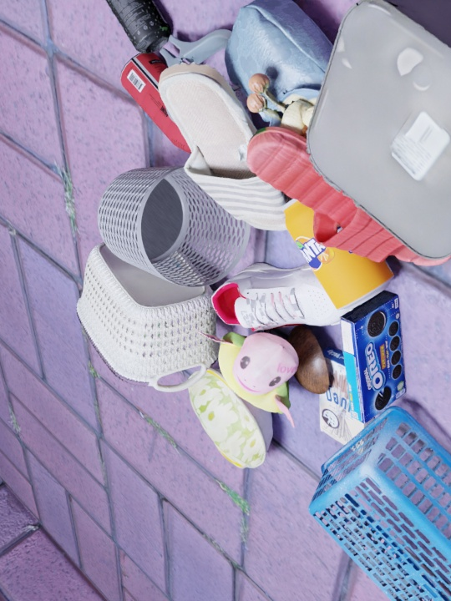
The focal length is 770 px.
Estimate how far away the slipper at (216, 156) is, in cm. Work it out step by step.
Edges: (182, 62), (259, 229)
Real span across the view: about 21.4 cm
Span in the image = sqrt((259 - 182)^2 + (229 - 62)^2) = 184 px
Depth = focal length * real span / span in the image = 770 * 21.4 / 184 = 89.6 cm
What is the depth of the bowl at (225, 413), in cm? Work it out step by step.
Edges: (188, 389), (266, 450)
Real span across the view: about 16.5 cm
Span in the image = sqrt((266 - 188)^2 + (450 - 389)^2) = 99 px
Depth = focal length * real span / span in the image = 770 * 16.5 / 99 = 128.3 cm
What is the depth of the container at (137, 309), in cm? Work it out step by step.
Edges: (77, 301), (215, 357)
Real span across the view: about 23.0 cm
Span in the image = sqrt((215 - 77)^2 + (357 - 301)^2) = 149 px
Depth = focal length * real span / span in the image = 770 * 23.0 / 149 = 118.9 cm
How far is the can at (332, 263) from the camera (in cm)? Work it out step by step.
Edges: (291, 201), (355, 304)
Real span across the view: about 14.3 cm
Span in the image = sqrt((355 - 291)^2 + (304 - 201)^2) = 121 px
Depth = focal length * real span / span in the image = 770 * 14.3 / 121 = 91.0 cm
